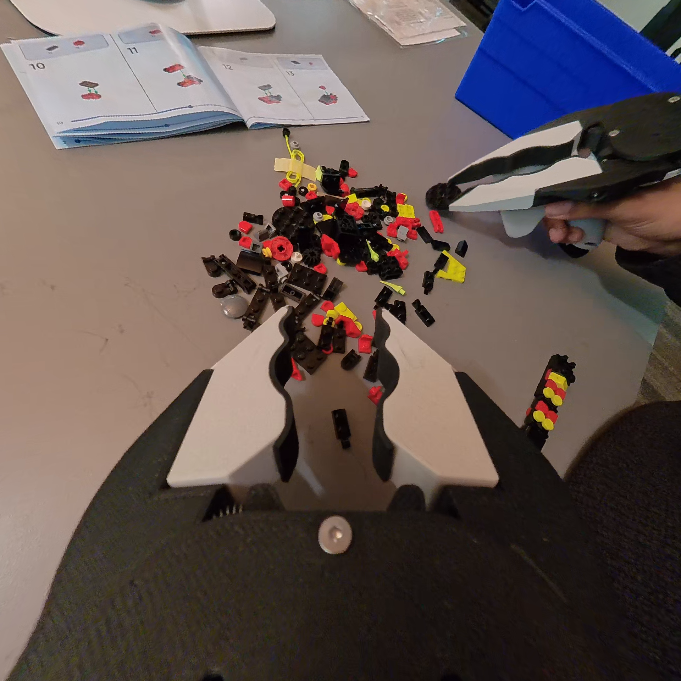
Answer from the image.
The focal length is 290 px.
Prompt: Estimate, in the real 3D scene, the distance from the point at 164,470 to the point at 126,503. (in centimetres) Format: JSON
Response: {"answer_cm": 0.8}

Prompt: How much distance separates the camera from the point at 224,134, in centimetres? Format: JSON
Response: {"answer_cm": 23.1}

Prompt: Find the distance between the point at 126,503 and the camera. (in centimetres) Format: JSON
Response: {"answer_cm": 5.8}

